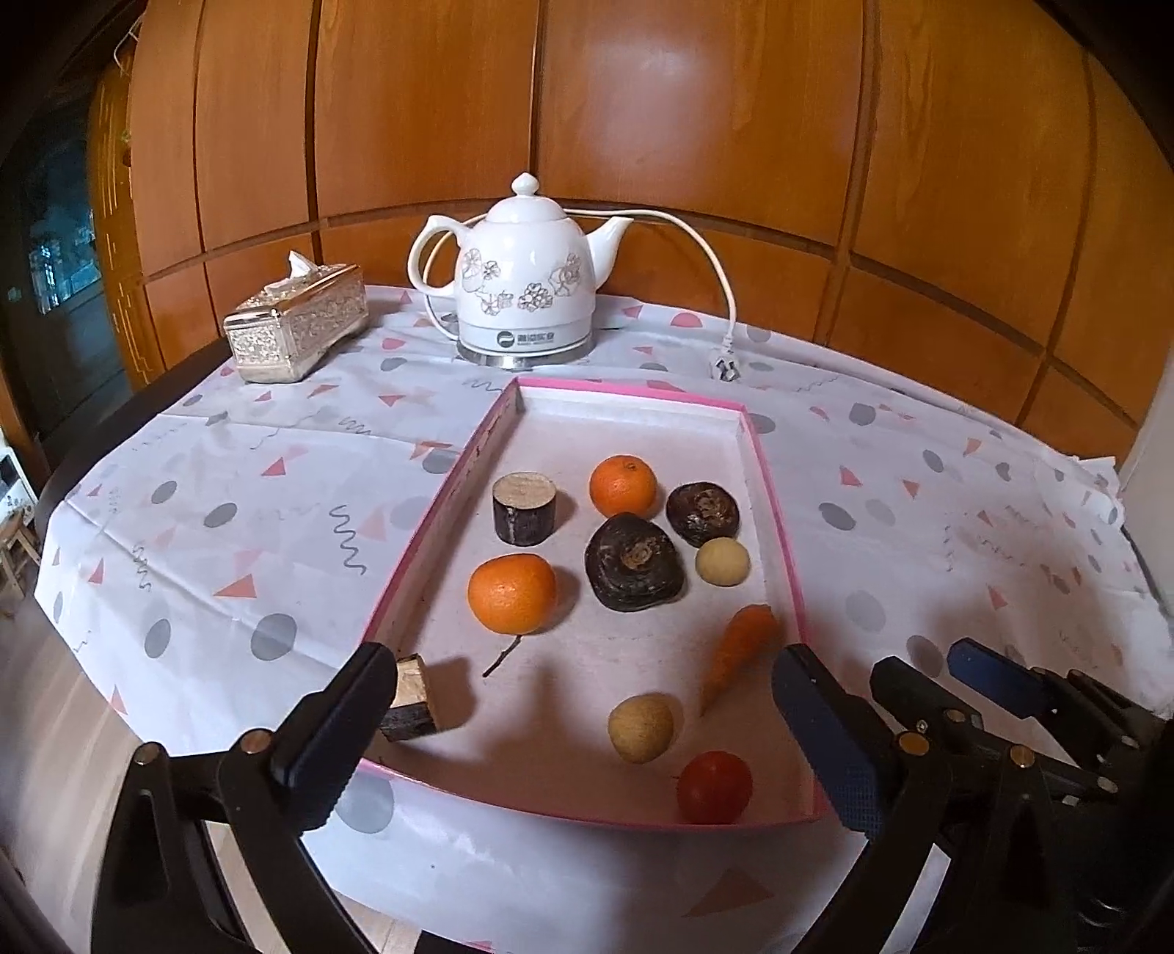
Would the carrot need a longer hook than the white kettle to pull it in to the camera? no
Reading the image line by line, starting at the top like a page of text, which of the white kettle or the carrot comes earlier? the white kettle
If you pan a magnifier downward starting at the photo's top edge, which of the white kettle or the carrot does it pass over first? the white kettle
If a gripper is opened to exactly fit the orange @ x=511, y=594 and then used on the silver tissue box @ x=279, y=332, would the opening be too wide or too narrow? too narrow
A tray lid slides in from the camera's right side. Which is hidden first: the white kettle or the carrot? the carrot
After setting the jaws for the orange @ x=511, y=594 and then reaching for the silver tissue box @ x=279, y=332, is the jaw gap too narrow or too wide? too narrow
